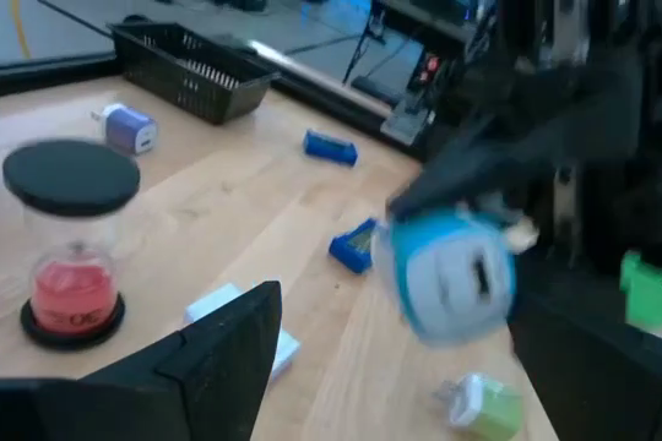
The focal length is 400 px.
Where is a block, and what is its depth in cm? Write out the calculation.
Pixel: (455, 276)
Edges: (391, 291), (513, 258)
Apparent span = √((513 − 391)² + (291 − 258)²) = 126 px
Real span ≈ 3.2 cm
Distance from the camera = focal length × real span ÷ apparent span = 400 × 3.2 ÷ 126 = 10.2 cm
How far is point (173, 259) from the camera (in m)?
0.268
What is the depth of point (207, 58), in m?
0.500
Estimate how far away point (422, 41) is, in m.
0.908
